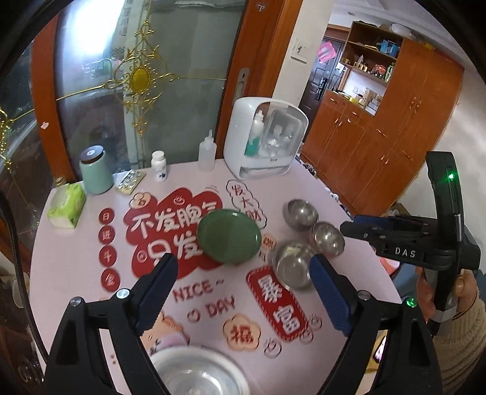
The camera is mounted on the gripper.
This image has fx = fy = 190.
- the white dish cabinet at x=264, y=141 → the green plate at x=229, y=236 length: 14.0 in
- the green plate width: 7.0 in
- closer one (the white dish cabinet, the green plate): the green plate
